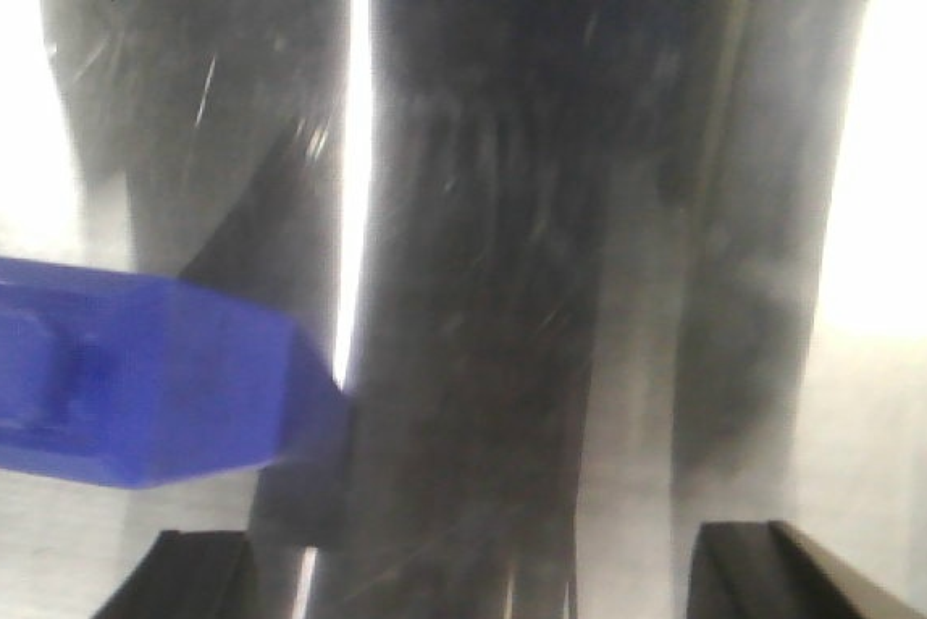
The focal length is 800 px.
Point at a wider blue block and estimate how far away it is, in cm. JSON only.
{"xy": [105, 378], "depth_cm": 16.0}
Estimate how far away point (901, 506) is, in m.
0.20
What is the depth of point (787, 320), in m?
0.21
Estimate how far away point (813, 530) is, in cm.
20.2
